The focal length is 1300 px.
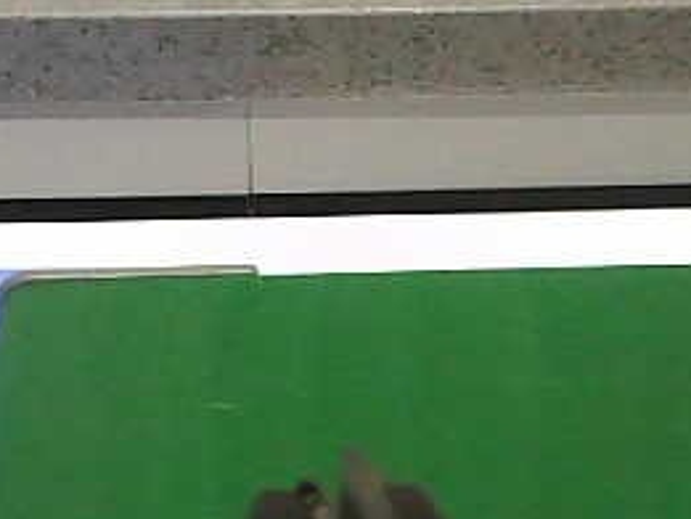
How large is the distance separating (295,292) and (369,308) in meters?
0.024

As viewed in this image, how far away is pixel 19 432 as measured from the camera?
0.325 m

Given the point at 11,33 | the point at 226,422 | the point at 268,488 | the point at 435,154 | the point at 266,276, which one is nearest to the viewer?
the point at 268,488

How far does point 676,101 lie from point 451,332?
248 millimetres

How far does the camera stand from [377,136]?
577 millimetres

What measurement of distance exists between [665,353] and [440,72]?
232 mm

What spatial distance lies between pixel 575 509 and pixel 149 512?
0.097 metres

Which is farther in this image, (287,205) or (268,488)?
(287,205)

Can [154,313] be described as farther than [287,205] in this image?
No

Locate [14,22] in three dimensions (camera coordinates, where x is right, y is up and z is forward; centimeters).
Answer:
(-13.6, 9.7, 53.9)

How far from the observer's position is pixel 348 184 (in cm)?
59.0

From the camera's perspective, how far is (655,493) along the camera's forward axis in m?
0.300

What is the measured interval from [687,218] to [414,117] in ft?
0.420

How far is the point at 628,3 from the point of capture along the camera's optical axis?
54.7 centimetres

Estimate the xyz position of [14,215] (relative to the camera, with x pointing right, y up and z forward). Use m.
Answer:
(-0.149, 0.020, 0.588)

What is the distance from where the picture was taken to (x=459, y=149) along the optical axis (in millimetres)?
583

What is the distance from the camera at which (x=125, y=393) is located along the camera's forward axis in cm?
33.9

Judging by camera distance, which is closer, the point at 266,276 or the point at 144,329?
the point at 144,329

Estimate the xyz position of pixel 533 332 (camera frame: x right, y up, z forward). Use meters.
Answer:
(0.052, -0.020, 0.362)

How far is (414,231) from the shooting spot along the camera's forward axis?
22.39 inches

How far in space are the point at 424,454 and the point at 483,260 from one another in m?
0.237

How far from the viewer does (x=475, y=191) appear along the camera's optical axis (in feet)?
1.946

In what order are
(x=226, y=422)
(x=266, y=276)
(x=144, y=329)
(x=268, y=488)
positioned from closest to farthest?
(x=268, y=488) < (x=226, y=422) < (x=144, y=329) < (x=266, y=276)
